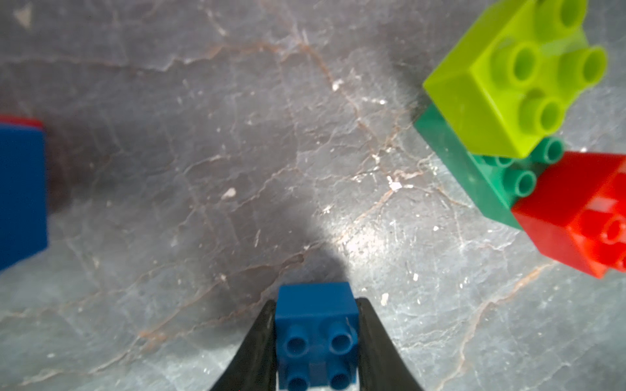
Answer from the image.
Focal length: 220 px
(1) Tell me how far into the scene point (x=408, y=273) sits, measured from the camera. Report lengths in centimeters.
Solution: 11cm.
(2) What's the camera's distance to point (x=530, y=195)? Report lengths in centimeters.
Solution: 9cm.
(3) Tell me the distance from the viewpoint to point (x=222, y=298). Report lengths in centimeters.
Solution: 9cm.
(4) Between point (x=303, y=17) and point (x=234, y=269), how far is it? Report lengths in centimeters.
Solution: 10cm.
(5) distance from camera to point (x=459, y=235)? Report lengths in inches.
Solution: 4in.
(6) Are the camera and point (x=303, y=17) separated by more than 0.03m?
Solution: Yes.
